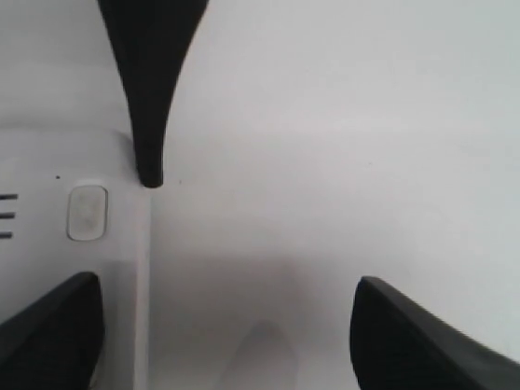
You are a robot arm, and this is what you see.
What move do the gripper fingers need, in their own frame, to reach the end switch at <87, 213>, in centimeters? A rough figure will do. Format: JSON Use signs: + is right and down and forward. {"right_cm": -4, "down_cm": -3, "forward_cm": 2}
